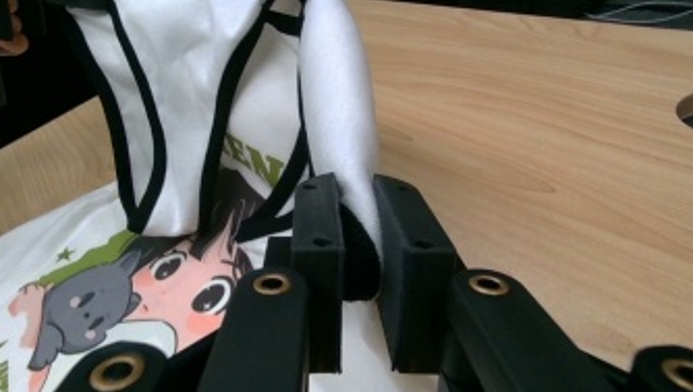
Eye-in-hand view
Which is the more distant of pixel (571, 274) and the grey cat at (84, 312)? grey cat at (84, 312)
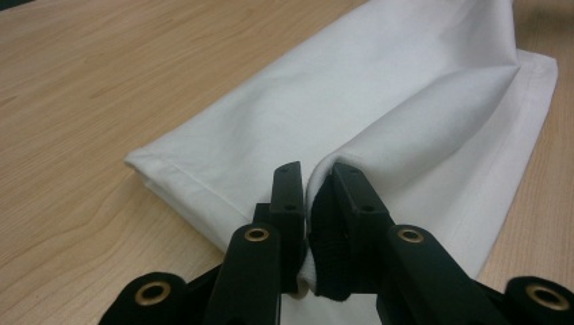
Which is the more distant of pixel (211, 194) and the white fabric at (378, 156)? pixel (211, 194)
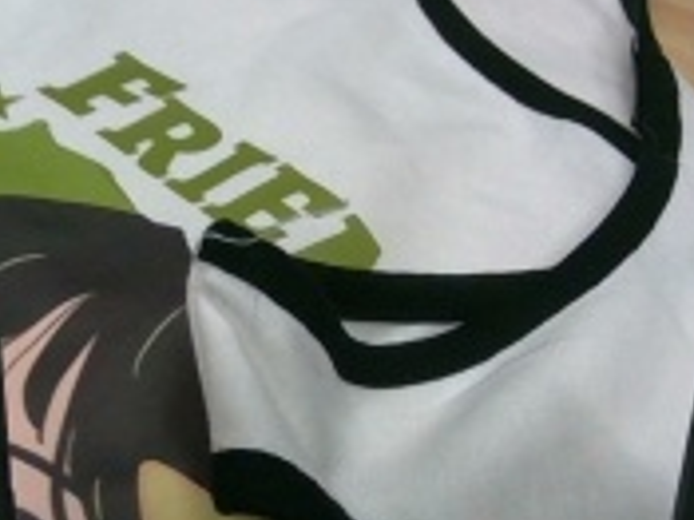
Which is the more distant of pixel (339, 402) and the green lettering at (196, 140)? green lettering at (196, 140)
